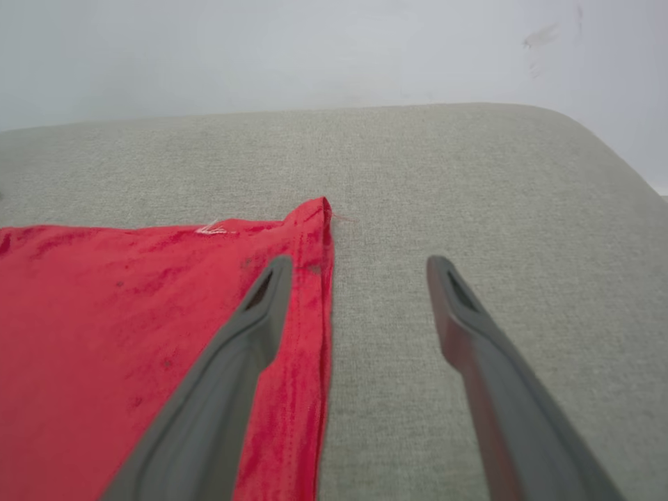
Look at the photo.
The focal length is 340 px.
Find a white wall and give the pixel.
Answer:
(329, 49)
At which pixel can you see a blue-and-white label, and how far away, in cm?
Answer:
I don't see any blue-and-white label in this image.
